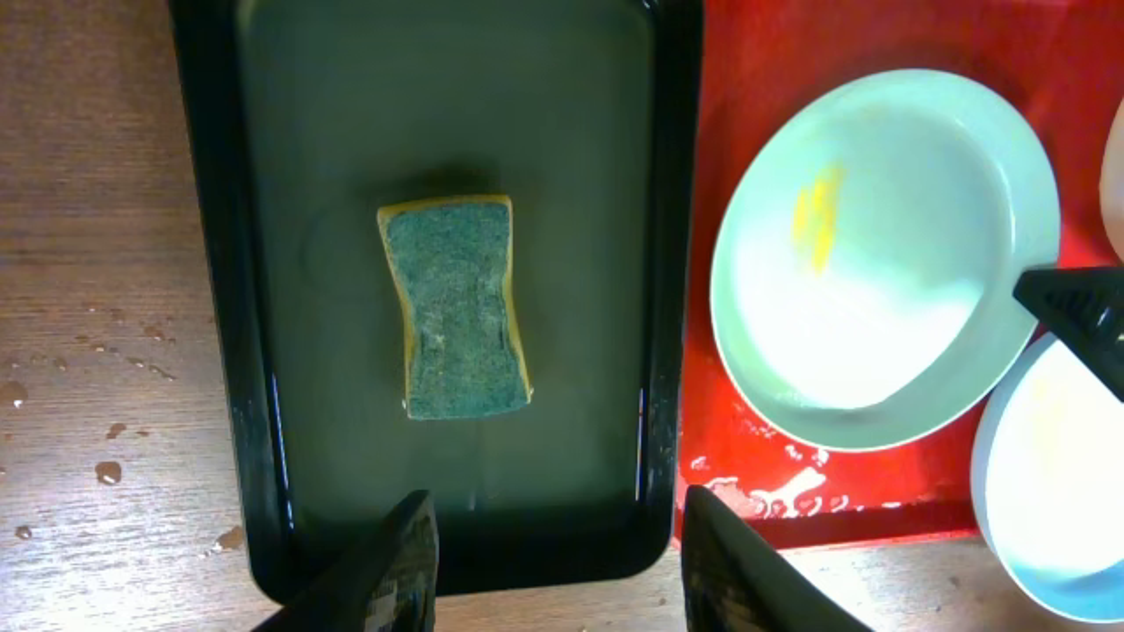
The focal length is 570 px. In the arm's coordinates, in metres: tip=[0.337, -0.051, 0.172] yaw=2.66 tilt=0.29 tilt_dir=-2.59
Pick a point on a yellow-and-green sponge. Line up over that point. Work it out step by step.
Yellow-and-green sponge: at (453, 308)
Spot straight below the gripper: (506, 319)
Offset right in the picture ≈ -0.022 m
Offset up in the picture ≈ 0.006 m
Picture right, in the arm's axes = (cos(yaw), sin(yaw)) = (cos(2.66), sin(2.66)) = (-0.886, 0.463)
Picture up, in the arm's axes = (-sin(yaw), cos(yaw)) = (-0.463, -0.886)
Move = offset right × picture right + offset up × picture up = -0.022 × (-0.886, 0.463) + 0.006 × (-0.463, -0.886) = (0.017, -0.016) m
Target = tip + move = (0.337, -0.051) + (0.017, -0.016) = (0.354, -0.067) m
Distance to move = √(0.017² + (-0.016)²) = 0.023 m
Lined up already (within 0.02 m)? 0.023 ≥ 0.02, so no
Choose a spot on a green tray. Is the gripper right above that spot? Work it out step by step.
Green tray: at (264, 351)
Spot straight below the gripper: (506, 319)
Offset right in the picture ≈ -0.107 m
Offset up in the picture ≈ -0.016 m
Picture right, in the arm's axes = (cos(yaw), sin(yaw)) = (cos(2.66), sin(2.66)) = (-0.886, 0.463)
Picture up, in the arm's axes = (-sin(yaw), cos(yaw)) = (-0.463, -0.886)
Move = offset right × picture right + offset up × picture up = -0.107 × (-0.886, 0.463) + (-0.016) × (-0.463, -0.886) = (0.102, -0.035) m
Target = tip + move = (0.337, -0.051) + (0.102, -0.035) = (0.439, -0.086) m
Distance to move = √(0.102² + (-0.035)²) = 0.108 m
Lined up (within 0.02 m)? 0.108 ≥ 0.02, so no
